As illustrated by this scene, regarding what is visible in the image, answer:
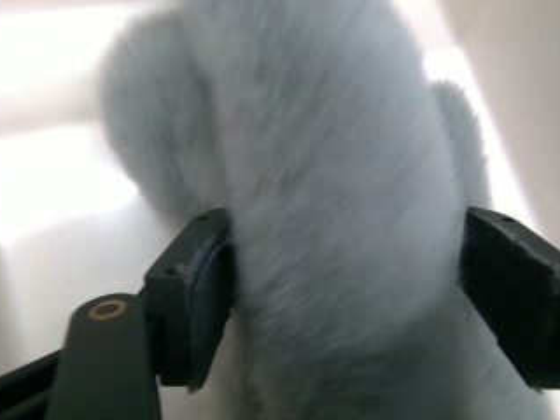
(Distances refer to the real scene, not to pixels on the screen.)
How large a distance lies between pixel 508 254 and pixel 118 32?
16.4cm

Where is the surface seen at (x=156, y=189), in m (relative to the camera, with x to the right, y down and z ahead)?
(-0.042, -0.007, 0.135)

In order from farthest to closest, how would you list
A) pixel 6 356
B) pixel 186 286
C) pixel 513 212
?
pixel 513 212 > pixel 6 356 > pixel 186 286

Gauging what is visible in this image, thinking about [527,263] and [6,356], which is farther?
[6,356]

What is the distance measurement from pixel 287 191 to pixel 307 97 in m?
0.02

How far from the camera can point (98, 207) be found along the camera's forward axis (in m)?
0.15

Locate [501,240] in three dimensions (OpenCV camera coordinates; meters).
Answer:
(0.050, 0.007, 0.081)

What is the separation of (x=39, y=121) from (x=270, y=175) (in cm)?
11.5

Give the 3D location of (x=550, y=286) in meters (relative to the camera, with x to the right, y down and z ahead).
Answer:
(0.051, 0.014, 0.066)

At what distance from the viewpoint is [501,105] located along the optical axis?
0.566ft

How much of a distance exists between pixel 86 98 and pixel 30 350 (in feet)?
0.31

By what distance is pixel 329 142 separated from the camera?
8.1 centimetres

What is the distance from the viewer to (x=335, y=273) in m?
0.08

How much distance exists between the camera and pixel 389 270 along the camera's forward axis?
0.08 meters

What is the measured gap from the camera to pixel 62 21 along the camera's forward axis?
0.525ft

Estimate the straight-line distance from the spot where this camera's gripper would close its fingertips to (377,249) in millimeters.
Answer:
32

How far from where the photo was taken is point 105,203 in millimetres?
149

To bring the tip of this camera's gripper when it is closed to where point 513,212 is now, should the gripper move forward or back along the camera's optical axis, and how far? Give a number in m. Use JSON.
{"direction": "forward", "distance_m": 0.057}

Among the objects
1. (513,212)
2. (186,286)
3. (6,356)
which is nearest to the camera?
(186,286)

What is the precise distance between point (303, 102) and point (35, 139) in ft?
0.39

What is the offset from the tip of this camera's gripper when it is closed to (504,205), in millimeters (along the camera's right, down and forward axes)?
(85, -10, 57)

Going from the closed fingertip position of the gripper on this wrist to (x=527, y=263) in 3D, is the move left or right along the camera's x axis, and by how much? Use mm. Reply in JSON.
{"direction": "right", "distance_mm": 30}

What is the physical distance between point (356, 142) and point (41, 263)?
123 mm

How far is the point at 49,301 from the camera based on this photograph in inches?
5.53

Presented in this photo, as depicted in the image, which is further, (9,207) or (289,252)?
(9,207)

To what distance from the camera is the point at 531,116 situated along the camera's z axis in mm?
165

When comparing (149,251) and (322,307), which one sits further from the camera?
(149,251)
